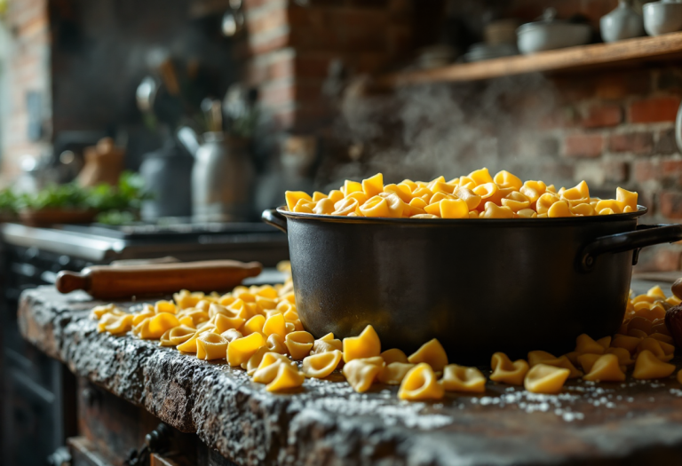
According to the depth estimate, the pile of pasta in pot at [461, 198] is eighty-three centimetres from the camera.
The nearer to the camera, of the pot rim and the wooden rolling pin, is the pot rim.
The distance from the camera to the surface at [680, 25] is one hundred thirty-seven centimetres.
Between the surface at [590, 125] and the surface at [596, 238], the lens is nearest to the surface at [596, 238].
